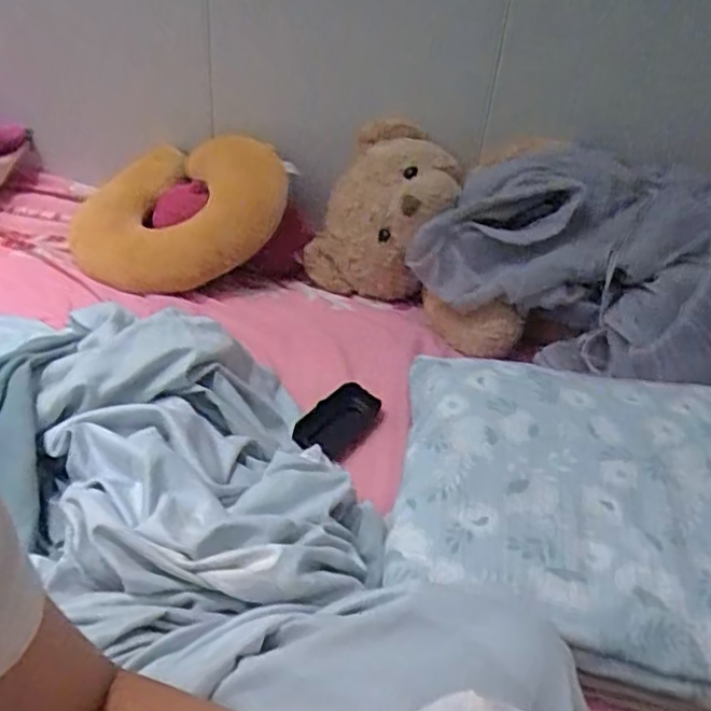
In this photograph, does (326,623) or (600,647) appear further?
(600,647)

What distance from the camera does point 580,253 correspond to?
0.828 m

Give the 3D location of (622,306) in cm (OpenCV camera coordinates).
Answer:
(30.5, -5.6, 81.2)

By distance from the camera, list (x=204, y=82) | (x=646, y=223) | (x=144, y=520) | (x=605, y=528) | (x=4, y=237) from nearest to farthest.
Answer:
(x=144, y=520)
(x=605, y=528)
(x=646, y=223)
(x=4, y=237)
(x=204, y=82)

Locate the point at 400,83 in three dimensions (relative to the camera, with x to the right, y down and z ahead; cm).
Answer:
(5.8, -35.3, 91.6)

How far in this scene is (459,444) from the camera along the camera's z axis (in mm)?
625

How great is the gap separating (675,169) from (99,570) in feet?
2.866

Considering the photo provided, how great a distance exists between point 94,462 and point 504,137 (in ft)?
2.251

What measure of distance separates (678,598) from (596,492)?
0.101 m

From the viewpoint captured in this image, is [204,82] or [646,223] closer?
[646,223]

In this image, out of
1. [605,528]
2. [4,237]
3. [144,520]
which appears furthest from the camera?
[4,237]

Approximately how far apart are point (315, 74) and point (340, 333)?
15.25 inches

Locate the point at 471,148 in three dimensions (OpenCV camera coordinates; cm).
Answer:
(16.1, -28.9, 98.3)

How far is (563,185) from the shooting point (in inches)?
34.64

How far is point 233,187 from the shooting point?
1.006 metres

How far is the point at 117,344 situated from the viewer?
627 millimetres

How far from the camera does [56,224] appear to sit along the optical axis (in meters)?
1.106

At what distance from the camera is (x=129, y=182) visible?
1.035 meters

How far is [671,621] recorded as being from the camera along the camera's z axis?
20.08 inches

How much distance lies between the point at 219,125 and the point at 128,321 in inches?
25.91

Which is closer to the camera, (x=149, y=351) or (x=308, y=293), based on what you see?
(x=149, y=351)

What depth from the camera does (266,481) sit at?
580 millimetres

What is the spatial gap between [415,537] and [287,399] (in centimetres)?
30.5
